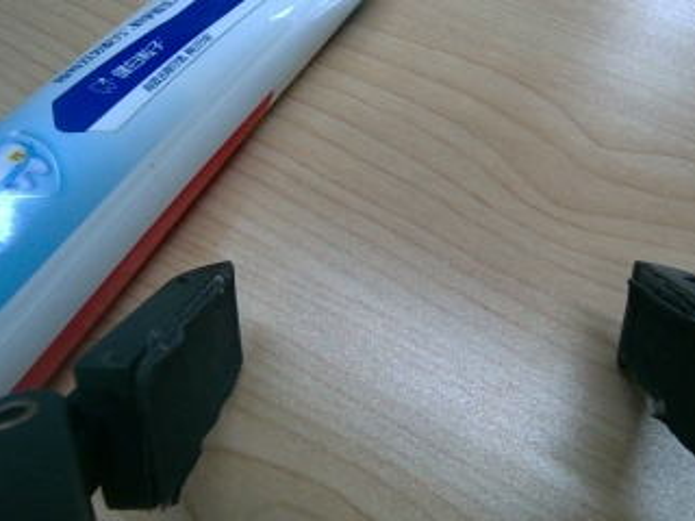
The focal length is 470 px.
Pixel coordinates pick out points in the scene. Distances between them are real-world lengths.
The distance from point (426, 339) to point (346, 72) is 0.088 m.
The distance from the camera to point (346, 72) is 0.146 m.
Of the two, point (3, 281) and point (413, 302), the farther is point (413, 302).
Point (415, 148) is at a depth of 0.130 m.
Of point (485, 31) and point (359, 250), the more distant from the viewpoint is point (485, 31).
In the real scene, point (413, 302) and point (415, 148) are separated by 0.046 m, point to point.
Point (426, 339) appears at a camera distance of 0.105 m.
